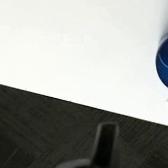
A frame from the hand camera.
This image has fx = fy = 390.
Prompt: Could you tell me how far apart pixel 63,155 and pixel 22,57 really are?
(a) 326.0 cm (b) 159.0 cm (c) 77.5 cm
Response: c

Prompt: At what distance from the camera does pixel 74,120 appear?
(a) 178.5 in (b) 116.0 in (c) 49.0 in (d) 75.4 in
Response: c

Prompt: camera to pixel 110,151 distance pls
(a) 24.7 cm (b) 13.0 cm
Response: b

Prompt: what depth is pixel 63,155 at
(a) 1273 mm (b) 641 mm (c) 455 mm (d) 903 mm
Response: a

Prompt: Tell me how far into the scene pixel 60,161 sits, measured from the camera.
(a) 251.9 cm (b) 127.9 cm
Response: b

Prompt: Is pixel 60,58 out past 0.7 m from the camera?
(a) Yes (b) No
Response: b

